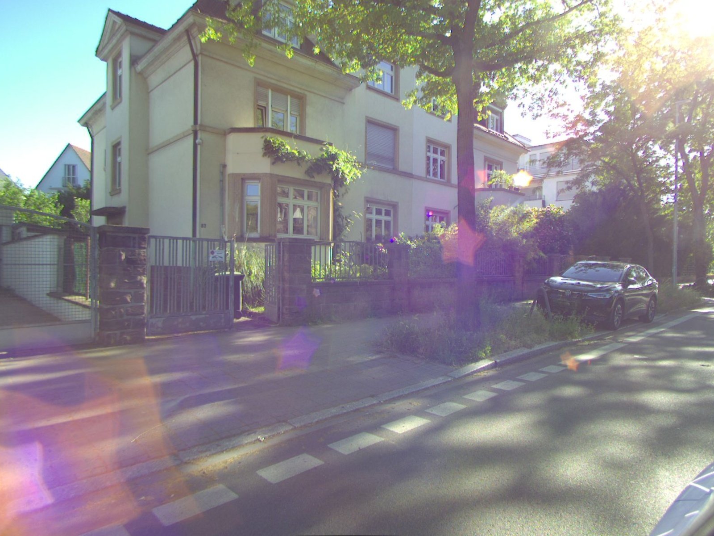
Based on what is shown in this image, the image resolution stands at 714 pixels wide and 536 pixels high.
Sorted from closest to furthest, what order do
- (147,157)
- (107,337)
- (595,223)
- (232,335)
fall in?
1. (107,337)
2. (232,335)
3. (147,157)
4. (595,223)

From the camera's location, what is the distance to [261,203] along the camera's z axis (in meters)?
13.2

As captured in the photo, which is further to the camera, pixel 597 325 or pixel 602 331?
pixel 597 325

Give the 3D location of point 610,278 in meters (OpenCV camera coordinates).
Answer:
(6.36, 0.25, 11.25)

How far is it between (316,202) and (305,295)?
5.89 metres

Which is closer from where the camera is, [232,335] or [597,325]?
[232,335]

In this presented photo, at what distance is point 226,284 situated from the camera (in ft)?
27.5

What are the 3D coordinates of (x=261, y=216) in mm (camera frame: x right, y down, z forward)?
(-2881, -1482, 13248)

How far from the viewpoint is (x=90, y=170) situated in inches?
850

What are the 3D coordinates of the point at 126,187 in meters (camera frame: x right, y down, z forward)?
(-8.30, -2.78, 15.72)

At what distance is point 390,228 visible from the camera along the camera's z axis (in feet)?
64.1

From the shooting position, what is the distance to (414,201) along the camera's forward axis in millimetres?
19990

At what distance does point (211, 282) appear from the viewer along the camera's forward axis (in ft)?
27.0

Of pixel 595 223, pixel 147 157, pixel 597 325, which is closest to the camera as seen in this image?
pixel 597 325

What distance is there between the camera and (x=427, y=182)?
20669 millimetres

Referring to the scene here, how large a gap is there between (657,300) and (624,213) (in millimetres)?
12896

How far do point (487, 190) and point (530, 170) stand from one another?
21.7m

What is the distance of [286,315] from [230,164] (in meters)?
6.21

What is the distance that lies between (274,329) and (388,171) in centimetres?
1194

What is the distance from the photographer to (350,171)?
15738mm

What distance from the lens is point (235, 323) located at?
30.9ft

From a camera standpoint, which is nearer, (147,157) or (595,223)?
(147,157)

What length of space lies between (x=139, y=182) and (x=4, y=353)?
11.0m
